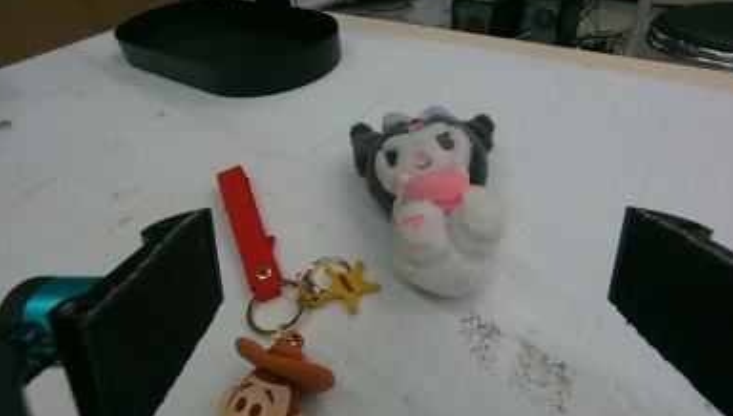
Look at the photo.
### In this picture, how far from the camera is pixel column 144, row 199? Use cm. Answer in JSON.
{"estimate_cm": 27.9}

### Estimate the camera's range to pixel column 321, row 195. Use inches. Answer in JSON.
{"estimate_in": 10.4}

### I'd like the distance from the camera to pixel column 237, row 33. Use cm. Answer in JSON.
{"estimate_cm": 51.3}

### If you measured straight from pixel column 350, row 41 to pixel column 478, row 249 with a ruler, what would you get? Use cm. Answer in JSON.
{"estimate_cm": 36.6}

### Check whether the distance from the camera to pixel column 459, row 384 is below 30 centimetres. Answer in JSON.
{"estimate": true}

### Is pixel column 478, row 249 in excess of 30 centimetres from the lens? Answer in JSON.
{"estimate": false}

